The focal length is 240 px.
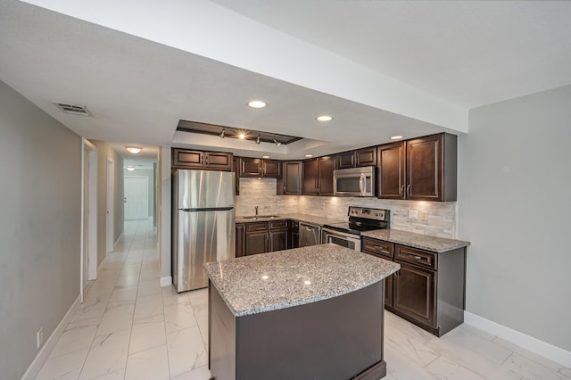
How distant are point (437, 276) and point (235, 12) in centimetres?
281

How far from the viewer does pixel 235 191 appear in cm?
445

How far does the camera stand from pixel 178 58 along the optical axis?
1204mm

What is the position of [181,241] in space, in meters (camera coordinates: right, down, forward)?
(-1.49, 0.74, 3.49)

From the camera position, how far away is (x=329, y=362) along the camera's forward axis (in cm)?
170

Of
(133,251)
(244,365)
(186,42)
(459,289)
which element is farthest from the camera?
(133,251)

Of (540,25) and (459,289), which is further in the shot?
(459,289)

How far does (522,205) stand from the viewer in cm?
236

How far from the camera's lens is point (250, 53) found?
4.32ft

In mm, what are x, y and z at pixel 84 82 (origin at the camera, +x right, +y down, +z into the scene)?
(-1236, -661, 1496)

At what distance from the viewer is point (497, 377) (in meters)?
1.97

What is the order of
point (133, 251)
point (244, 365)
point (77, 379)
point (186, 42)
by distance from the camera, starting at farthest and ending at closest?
point (133, 251)
point (77, 379)
point (244, 365)
point (186, 42)

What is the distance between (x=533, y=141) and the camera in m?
2.29

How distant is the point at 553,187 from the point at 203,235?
3.97 meters

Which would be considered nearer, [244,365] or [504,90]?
[244,365]

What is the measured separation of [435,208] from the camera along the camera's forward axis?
304 cm

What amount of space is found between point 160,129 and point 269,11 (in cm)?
197

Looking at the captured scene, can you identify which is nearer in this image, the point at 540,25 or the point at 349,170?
the point at 540,25

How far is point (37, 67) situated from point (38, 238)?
58.0 inches

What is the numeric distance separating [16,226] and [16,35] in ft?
4.46

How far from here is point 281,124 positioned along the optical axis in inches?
96.4

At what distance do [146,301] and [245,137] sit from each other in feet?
8.87

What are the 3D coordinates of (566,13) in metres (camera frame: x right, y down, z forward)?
(1.41, -0.89, 1.23)
